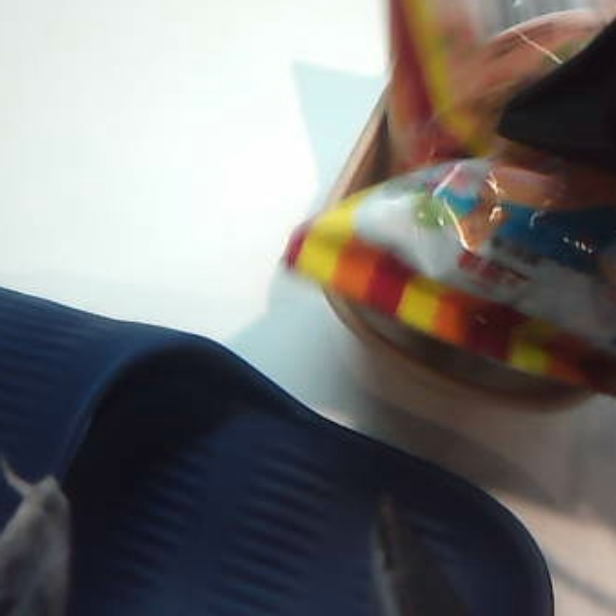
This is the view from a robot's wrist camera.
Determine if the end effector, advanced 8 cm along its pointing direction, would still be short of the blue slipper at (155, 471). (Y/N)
Y.
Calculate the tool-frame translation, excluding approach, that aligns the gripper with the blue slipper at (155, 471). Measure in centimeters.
Left by 4.2 cm / down by 14.9 cm.
